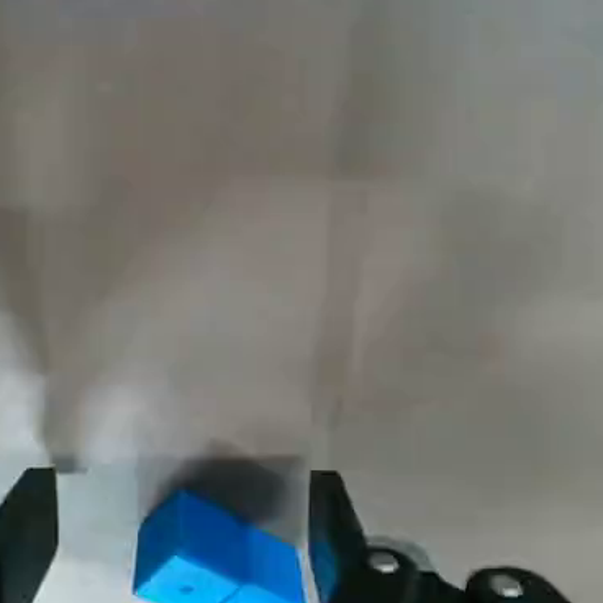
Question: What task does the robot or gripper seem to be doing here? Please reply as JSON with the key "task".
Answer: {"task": "positioning the gripper around a block, apparently to pick it up or put it down"}

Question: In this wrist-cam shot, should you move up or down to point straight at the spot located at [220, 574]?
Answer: down

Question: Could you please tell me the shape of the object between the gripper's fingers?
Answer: Block-like, with flat faces

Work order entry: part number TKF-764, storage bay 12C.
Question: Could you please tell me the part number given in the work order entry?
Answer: The part number is TKF-764.

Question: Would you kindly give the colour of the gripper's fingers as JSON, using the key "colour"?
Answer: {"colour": "black"}

